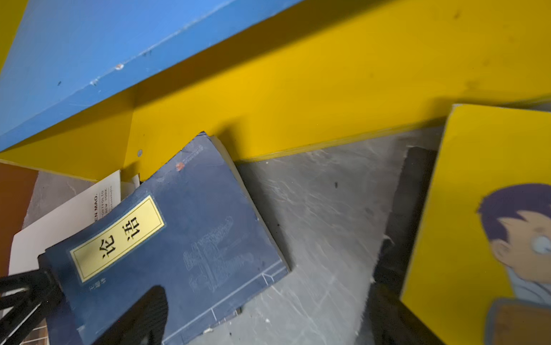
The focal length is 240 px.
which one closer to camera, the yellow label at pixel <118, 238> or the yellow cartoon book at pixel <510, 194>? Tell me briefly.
The yellow cartoon book, by the look of it.

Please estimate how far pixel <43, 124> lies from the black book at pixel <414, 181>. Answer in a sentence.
The distance is about 242 millimetres.

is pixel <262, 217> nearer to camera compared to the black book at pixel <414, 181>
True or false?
false

